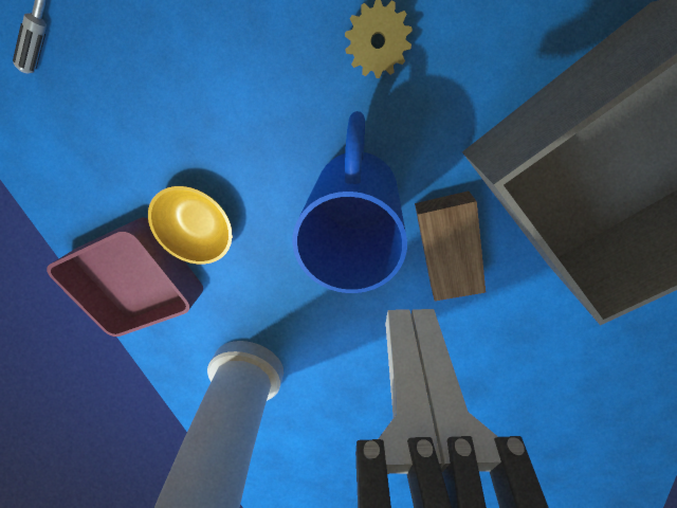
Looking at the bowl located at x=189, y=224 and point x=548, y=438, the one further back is point x=548, y=438.
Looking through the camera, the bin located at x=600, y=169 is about 0.261 meters away.
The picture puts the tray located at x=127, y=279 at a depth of 0.363 meters.
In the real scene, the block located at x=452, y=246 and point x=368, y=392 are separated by 0.235 meters, point to point.
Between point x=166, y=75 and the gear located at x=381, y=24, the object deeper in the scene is point x=166, y=75.
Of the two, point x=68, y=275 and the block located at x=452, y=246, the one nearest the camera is the block located at x=452, y=246.
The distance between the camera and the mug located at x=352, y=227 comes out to 0.305 meters.
